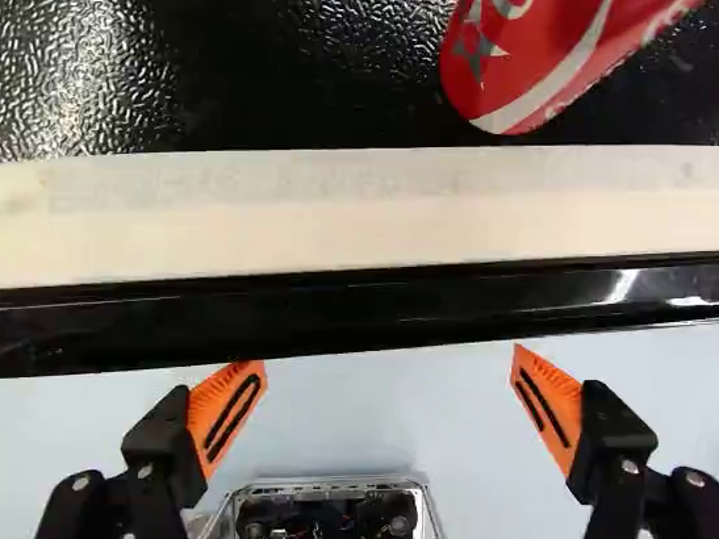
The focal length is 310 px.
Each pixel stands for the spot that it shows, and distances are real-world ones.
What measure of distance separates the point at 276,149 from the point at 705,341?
1.421 metres

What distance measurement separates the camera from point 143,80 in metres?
0.135

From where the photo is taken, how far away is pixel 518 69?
3.67 inches

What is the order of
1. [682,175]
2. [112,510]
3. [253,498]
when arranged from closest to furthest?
[112,510] → [682,175] → [253,498]

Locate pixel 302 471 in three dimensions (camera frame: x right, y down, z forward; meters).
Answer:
(-0.167, 0.602, 0.921)

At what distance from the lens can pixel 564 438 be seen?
0.116 meters

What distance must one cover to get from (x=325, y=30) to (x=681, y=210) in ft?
0.584

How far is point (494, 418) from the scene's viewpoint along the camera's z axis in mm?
910

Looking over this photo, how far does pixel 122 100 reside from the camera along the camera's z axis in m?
0.135

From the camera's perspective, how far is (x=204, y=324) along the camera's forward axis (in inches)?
5.54

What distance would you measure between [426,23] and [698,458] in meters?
1.618

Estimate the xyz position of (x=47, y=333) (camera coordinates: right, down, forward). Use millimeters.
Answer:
(-129, 27, 139)

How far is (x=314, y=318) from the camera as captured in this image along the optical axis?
0.462 feet

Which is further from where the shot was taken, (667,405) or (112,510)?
(667,405)

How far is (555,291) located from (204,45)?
0.600ft

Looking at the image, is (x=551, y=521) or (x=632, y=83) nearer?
(x=632, y=83)

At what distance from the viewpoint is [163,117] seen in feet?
0.445

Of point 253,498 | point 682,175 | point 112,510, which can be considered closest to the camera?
point 112,510

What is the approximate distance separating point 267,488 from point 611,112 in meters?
1.062

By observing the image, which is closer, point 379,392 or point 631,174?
point 631,174

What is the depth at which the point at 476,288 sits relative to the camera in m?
0.139

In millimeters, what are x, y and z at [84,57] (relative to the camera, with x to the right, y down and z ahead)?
(-109, -84, 135)

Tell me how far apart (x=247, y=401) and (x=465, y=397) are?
2.912 feet
